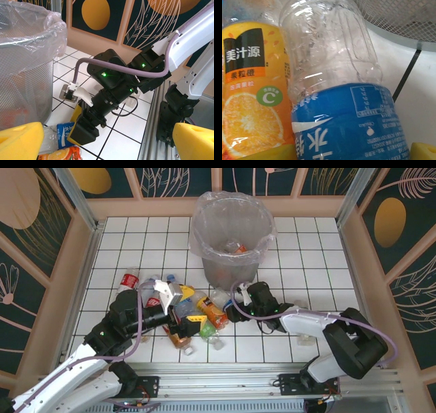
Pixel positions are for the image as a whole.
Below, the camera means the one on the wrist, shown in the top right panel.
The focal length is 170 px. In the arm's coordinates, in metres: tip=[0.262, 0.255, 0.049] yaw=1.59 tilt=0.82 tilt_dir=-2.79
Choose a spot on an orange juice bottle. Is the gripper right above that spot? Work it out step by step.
Orange juice bottle: at (250, 106)
Spot straight below the gripper: (353, 152)
Offset right in the image ≈ -0.061 m
Offset up in the image ≈ 0.027 m
Image right, in the arm's axes = (cos(yaw), sin(yaw)) = (cos(1.59), sin(1.59)) = (-0.019, 1.000)
Image up, in the arm's axes = (-sin(yaw), cos(yaw)) = (-1.000, -0.019)
Move = offset right × image right + offset up × image up = -0.061 × (-0.019, 1.000) + 0.027 × (-1.000, -0.019) = (-0.026, -0.062) m
New position = tip + move = (0.262, 0.255) + (-0.026, -0.062) = (0.236, 0.193) m
Length of the move = √((-0.026)² + (-0.062)²) = 0.067 m
Lined up (within 0.02 m)? 0.067 ≥ 0.02, so no
